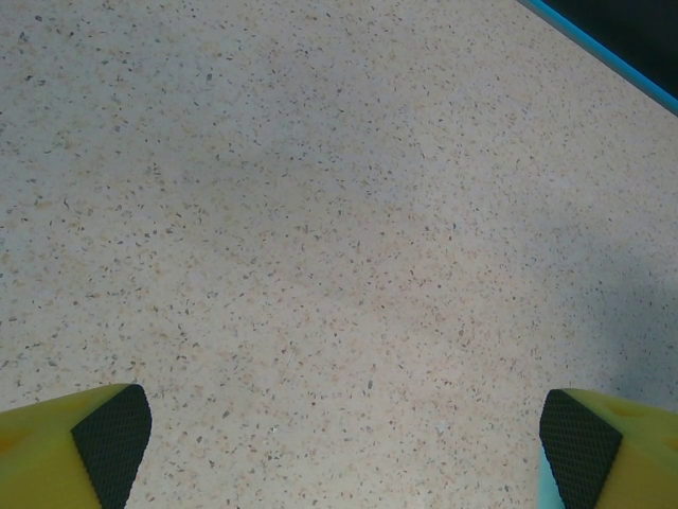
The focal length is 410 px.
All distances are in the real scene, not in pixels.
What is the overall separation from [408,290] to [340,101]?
0.151m

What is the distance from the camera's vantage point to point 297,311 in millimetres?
268

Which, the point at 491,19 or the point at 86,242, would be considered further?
the point at 491,19

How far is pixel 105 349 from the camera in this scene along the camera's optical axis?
0.732ft

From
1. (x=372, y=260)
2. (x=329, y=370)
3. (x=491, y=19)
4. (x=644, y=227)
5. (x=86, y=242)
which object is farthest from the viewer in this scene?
(x=644, y=227)

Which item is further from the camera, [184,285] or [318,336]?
[318,336]

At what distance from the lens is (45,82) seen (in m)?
0.236

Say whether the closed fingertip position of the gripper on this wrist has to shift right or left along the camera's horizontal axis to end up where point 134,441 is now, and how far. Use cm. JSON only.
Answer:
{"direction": "left", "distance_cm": 4.5}

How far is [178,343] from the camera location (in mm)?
238

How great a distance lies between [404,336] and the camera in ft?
0.967

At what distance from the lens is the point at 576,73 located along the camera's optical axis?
0.433 m

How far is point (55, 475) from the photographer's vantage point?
6.5 centimetres

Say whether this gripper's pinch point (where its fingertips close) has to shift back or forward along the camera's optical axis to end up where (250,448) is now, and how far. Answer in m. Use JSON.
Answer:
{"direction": "forward", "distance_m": 0.148}

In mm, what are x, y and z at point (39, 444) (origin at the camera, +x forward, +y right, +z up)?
(64, -47, -30)

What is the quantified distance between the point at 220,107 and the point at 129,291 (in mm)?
132

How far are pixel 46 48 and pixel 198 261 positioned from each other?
0.501 ft

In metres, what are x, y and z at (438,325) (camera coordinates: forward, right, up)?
(0.308, 0.074, -0.053)

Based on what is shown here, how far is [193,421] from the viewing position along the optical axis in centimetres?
23.3

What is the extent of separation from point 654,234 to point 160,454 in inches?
19.50

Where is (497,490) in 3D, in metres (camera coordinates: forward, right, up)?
(0.299, 0.116, -0.173)

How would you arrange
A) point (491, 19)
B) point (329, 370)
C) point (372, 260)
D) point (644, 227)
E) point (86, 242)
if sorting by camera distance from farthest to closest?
point (644, 227)
point (491, 19)
point (372, 260)
point (329, 370)
point (86, 242)

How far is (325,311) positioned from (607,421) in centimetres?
21.3

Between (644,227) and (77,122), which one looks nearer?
(77,122)

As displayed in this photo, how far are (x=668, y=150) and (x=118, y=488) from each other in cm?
60.3

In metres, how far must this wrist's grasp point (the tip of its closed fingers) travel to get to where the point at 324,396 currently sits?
0.181

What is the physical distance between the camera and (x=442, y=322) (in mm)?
309

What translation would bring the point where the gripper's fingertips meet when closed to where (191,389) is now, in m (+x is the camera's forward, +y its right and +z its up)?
(0.142, -0.086, -0.044)
